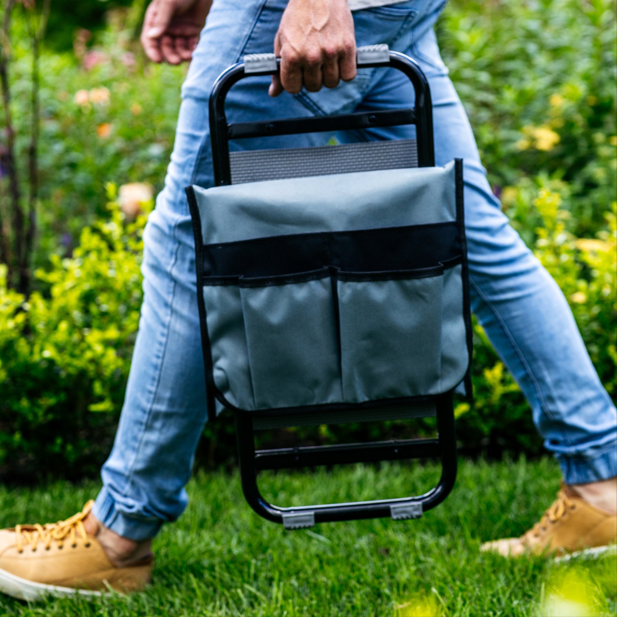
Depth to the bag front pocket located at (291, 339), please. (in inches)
51.6 inches
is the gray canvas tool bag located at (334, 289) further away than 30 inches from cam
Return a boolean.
true
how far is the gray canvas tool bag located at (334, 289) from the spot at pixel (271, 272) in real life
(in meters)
0.076 meters
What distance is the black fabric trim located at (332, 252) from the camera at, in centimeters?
131.5 centimeters
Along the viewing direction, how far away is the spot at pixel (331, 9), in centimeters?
130.2 centimeters
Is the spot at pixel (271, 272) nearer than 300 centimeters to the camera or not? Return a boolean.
true
